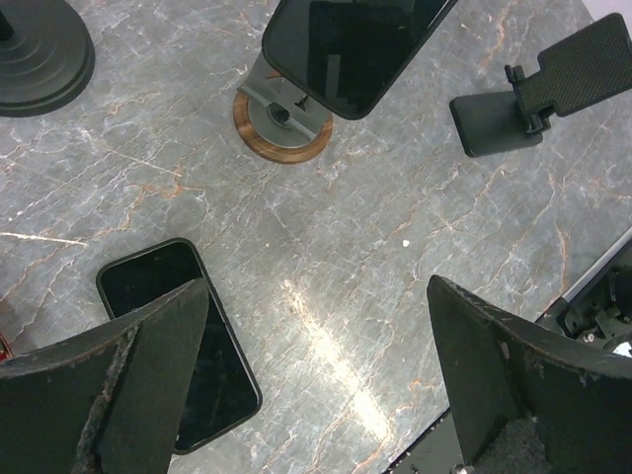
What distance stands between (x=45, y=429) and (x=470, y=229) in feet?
1.317

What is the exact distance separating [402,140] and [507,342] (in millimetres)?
341

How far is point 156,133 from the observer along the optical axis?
1.057 feet

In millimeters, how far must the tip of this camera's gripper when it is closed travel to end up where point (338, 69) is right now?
135

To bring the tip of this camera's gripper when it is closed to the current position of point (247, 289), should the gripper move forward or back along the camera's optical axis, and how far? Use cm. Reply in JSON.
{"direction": "forward", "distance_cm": 17.3}

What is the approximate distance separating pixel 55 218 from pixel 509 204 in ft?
1.424

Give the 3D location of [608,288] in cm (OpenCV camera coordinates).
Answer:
(32.7, 5.7, 43.6)

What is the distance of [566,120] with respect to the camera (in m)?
0.489

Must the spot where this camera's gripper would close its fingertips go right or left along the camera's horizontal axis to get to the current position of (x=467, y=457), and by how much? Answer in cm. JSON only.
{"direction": "right", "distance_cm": 4.4}

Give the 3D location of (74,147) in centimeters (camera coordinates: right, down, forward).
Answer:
(-19.3, -7.1, 30.0)

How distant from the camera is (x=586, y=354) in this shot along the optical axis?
7.6 cm

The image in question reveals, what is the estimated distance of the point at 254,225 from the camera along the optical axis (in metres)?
0.335

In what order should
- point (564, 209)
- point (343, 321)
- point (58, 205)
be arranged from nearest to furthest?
point (58, 205)
point (343, 321)
point (564, 209)

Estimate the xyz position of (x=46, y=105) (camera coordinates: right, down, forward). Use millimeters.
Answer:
(-209, -102, 292)

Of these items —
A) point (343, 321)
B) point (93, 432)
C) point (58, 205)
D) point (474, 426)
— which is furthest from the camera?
point (343, 321)

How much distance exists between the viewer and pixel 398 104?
0.408m

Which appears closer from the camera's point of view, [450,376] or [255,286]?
[450,376]

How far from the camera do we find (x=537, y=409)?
0.241 feet

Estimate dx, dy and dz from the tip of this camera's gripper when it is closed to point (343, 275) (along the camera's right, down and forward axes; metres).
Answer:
(0.021, 0.014, 0.203)

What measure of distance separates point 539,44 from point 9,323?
636 mm

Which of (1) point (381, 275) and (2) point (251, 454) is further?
(1) point (381, 275)

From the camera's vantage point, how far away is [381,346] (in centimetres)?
35.1

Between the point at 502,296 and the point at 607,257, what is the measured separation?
0.570ft

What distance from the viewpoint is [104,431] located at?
0.260 ft

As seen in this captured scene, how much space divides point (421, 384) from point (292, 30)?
308mm

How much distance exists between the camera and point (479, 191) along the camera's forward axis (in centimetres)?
42.1

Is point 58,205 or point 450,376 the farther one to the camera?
point 58,205
